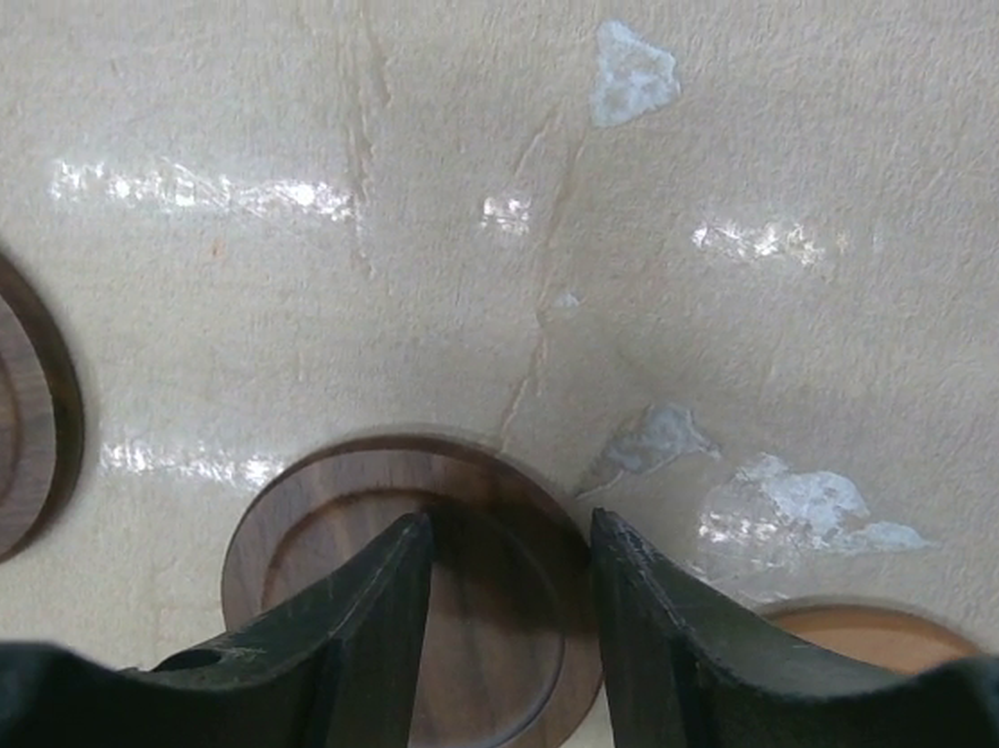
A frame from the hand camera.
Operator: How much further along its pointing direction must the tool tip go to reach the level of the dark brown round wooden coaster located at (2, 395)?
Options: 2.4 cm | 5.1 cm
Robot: 2.4 cm
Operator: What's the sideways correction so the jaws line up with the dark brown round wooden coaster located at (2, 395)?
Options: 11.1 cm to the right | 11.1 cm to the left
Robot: 11.1 cm to the left
